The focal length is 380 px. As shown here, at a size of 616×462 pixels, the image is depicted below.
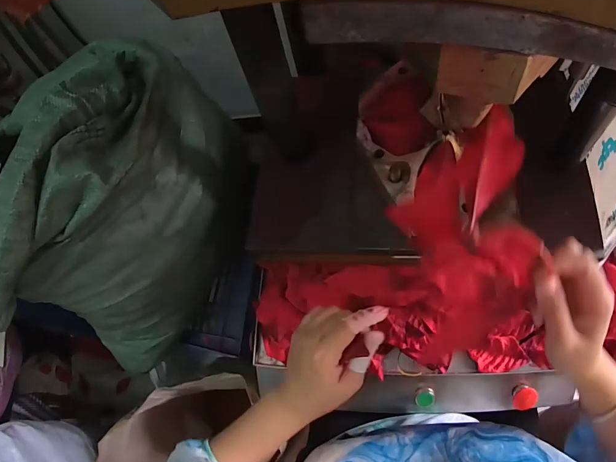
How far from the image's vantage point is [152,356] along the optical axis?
64.1 cm

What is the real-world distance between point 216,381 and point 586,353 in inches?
21.53

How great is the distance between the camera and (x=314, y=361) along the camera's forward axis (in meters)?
0.324

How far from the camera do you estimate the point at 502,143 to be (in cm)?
26.5

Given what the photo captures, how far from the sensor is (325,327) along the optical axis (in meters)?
0.357

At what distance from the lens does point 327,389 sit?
337 mm

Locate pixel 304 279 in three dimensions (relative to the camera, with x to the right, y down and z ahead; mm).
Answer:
(-5, 69, 540)

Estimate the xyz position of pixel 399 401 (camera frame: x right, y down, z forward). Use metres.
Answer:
(0.129, 0.253, 0.506)

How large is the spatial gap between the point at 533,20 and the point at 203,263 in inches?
21.49

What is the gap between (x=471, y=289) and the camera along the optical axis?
27.1 centimetres

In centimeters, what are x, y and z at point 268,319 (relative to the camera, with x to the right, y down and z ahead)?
(-5.9, 12.5, 52.7)

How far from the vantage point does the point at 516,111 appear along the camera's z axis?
1.366ft

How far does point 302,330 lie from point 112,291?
0.928ft

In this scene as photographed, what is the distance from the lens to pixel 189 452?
34.2cm

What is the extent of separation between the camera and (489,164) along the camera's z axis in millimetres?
267
